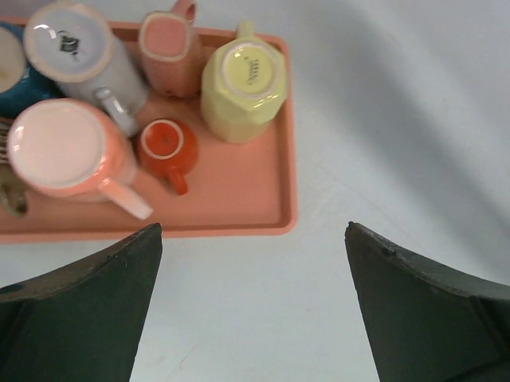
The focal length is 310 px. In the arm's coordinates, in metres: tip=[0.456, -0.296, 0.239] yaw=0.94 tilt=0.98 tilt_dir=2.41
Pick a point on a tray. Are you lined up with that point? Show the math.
Tray: at (241, 195)
Spot straight below the gripper: (230, 225)
Offset right in the picture: about 0.013 m
Offset up in the picture: about 0.034 m
Picture right, in the arm's axes = (cos(yaw), sin(yaw)) = (cos(0.94), sin(0.94)) = (0.590, 0.808)
Picture up, in the arm's axes = (-sin(yaw), cos(yaw)) = (-0.808, 0.590)
Move = offset right * picture right + offset up * picture up = 0.013 * (0.590, 0.808) + 0.034 * (-0.808, 0.590) = (-0.020, 0.031) m
Target = tip + move = (0.456, -0.296) + (-0.020, 0.031) = (0.436, -0.265) m
Distance to move = sqrt((-0.020)^2 + 0.031^2) = 0.037 m
Lined up (within 0.02 m)? 0.037 >= 0.02, so no
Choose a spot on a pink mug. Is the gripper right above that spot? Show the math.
Pink mug: at (169, 41)
Spot straight below the gripper: (230, 225)
Offset right in the picture: about -0.057 m
Offset up in the picture: about 0.158 m
Picture right, in the arm's axes = (cos(yaw), sin(yaw)) = (cos(0.94), sin(0.94)) = (0.590, 0.808)
Picture up, in the arm's axes = (-sin(yaw), cos(yaw)) = (-0.808, 0.590)
Move = offset right * picture right + offset up * picture up = -0.057 * (0.590, 0.808) + 0.158 * (-0.808, 0.590) = (-0.161, 0.047) m
Target = tip + move = (0.456, -0.296) + (-0.161, 0.047) = (0.295, -0.249) m
Distance to move = sqrt((-0.161)^2 + 0.047^2) = 0.168 m
Lined up (within 0.02 m)? 0.168 >= 0.02, so no
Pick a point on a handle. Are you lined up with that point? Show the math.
Handle: at (115, 191)
Spot straight below the gripper: (230, 225)
Offset right in the picture: about -0.105 m
Offset up in the picture: about 0.032 m
Picture right, in the arm's axes = (cos(yaw), sin(yaw)) = (cos(0.94), sin(0.94)) = (0.590, 0.808)
Picture up, in the arm's axes = (-sin(yaw), cos(yaw)) = (-0.808, 0.590)
Move = offset right * picture right + offset up * picture up = -0.105 * (0.590, 0.808) + 0.032 * (-0.808, 0.590) = (-0.088, -0.066) m
Target = tip + move = (0.456, -0.296) + (-0.088, -0.066) = (0.368, -0.362) m
Distance to move = sqrt((-0.088)^2 + (-0.066)^2) = 0.110 m
Lined up (within 0.02 m)? 0.110 >= 0.02, so no
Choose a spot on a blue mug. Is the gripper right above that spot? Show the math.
Blue mug: at (24, 87)
Spot straight below the gripper: (230, 225)
Offset right in the picture: about -0.188 m
Offset up in the picture: about 0.127 m
Picture right, in the arm's axes = (cos(yaw), sin(yaw)) = (cos(0.94), sin(0.94)) = (0.590, 0.808)
Picture up, in the arm's axes = (-sin(yaw), cos(yaw)) = (-0.808, 0.590)
Move = offset right * picture right + offset up * picture up = -0.188 * (0.590, 0.808) + 0.127 * (-0.808, 0.590) = (-0.214, -0.077) m
Target = tip + move = (0.456, -0.296) + (-0.214, -0.077) = (0.242, -0.373) m
Distance to move = sqrt((-0.214)^2 + (-0.077)^2) = 0.227 m
Lined up (within 0.02 m)? 0.227 >= 0.02, so no
